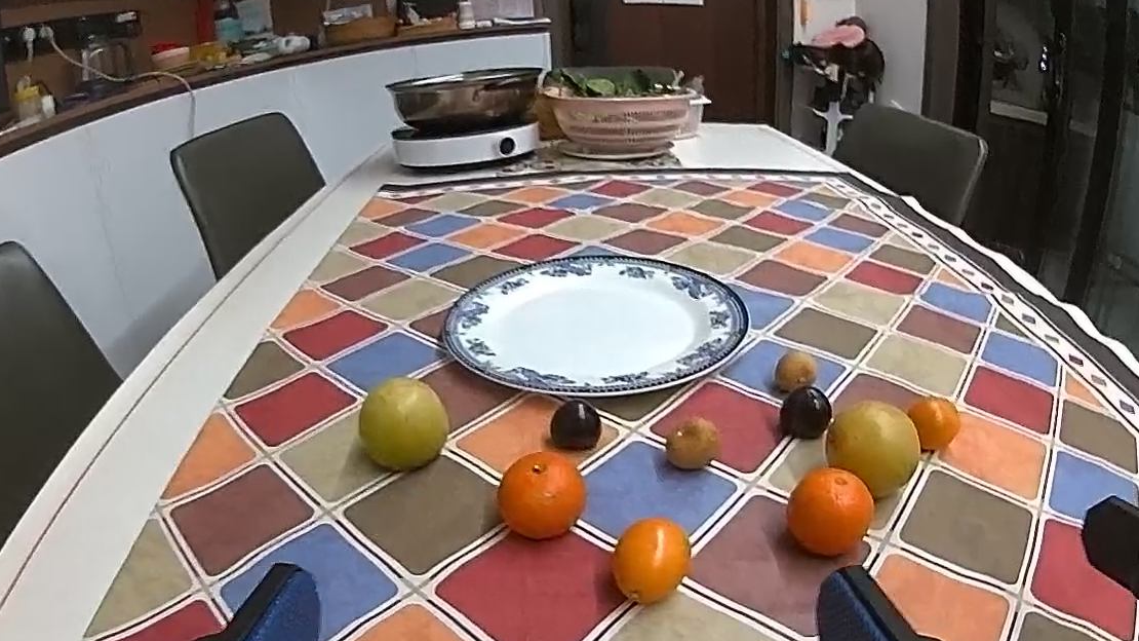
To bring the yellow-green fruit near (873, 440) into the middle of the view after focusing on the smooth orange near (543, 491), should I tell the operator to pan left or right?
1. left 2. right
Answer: 2
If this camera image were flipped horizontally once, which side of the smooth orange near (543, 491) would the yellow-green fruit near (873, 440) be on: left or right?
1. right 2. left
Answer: 2
